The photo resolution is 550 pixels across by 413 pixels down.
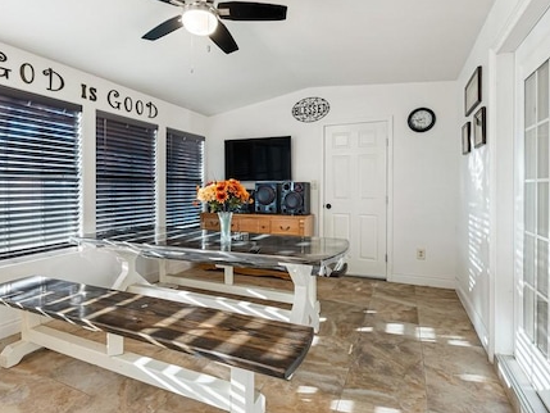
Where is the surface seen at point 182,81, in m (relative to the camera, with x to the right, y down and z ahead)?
(-1.07, -1.45, 3.59)

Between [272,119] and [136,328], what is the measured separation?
3668 millimetres

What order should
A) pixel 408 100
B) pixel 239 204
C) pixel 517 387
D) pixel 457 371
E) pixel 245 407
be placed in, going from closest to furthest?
pixel 245 407, pixel 517 387, pixel 457 371, pixel 239 204, pixel 408 100

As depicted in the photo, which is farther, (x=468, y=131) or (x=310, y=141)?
(x=310, y=141)

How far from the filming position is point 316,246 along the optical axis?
8.17 feet

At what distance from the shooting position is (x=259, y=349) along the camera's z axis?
4.67 feet

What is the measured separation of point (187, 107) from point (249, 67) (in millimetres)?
1372

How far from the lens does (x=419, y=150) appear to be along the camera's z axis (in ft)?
13.3

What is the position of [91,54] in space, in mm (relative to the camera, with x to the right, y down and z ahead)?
(-1642, -1363, 2725)

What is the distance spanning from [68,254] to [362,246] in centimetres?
341

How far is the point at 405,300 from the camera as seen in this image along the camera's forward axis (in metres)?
3.56

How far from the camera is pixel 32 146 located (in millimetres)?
2671

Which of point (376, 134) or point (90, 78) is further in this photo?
point (376, 134)

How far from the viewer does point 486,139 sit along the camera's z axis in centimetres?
235

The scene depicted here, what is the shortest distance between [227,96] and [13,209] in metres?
2.75

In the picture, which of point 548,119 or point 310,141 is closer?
point 548,119

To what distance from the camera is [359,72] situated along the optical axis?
3.74m

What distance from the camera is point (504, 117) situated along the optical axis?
2.13 meters

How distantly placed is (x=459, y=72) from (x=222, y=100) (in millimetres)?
2895

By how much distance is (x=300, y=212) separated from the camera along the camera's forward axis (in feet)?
14.2

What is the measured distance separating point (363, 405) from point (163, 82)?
11.4 feet

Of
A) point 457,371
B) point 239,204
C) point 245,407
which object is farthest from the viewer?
point 239,204

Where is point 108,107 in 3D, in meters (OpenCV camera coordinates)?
(-1.79, -1.07, 3.32)
